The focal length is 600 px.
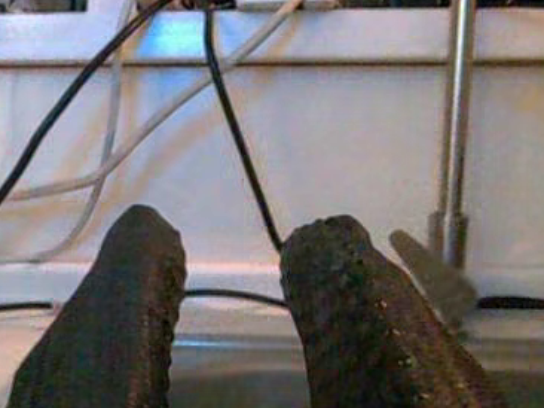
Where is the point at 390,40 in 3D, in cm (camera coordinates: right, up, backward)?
(8.7, 12.3, -46.2)

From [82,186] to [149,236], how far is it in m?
0.36

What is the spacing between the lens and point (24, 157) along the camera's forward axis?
399 mm

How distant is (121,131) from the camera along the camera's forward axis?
465 mm

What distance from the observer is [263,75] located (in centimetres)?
48.0

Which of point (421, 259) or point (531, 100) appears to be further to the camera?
point (531, 100)

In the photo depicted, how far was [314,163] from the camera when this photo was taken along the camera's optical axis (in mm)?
491

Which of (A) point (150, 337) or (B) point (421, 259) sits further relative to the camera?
(B) point (421, 259)

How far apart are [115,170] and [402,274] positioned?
1.372 ft

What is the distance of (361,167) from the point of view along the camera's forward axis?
49.4 cm

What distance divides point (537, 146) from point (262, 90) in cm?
22.8

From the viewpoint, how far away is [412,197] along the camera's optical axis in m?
0.50

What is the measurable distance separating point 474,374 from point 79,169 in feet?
1.46

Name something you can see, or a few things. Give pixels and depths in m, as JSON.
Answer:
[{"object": "tap", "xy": [460, 69], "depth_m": 0.436}]

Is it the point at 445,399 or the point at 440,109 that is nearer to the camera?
the point at 445,399

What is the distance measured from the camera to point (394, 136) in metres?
0.49

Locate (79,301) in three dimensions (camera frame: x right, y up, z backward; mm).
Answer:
(-24, -12, -73)

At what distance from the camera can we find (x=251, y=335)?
0.45 metres
